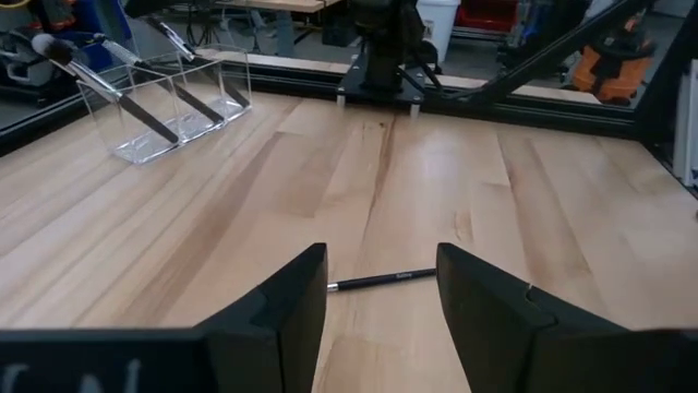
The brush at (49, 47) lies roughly 14 in from the fingertips.
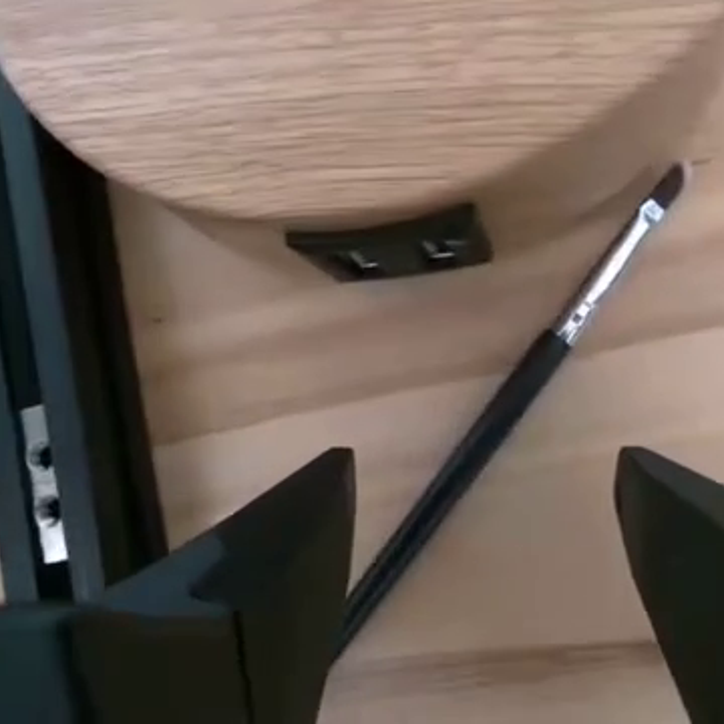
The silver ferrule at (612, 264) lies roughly 2 in from the fingertips.
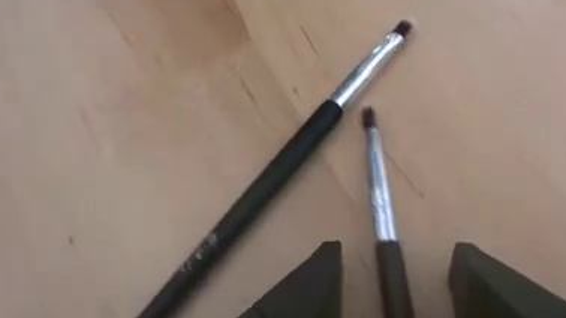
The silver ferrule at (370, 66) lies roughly 2 in from the fingertips.
